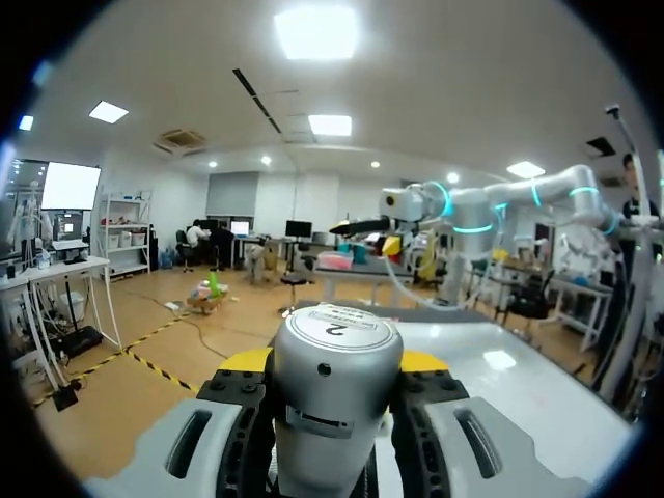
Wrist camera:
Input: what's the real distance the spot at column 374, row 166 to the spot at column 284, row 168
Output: Just about 2.05 m.
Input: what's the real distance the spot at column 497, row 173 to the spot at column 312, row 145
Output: Just about 3.80 m.
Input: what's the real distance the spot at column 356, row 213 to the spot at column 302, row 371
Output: Just about 5.13 m.
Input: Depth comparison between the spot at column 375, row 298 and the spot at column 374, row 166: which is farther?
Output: The spot at column 374, row 166 lies farther out.
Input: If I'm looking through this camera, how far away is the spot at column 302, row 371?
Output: About 0.07 m from the camera.
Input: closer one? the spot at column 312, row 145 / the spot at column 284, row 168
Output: It's the spot at column 312, row 145.
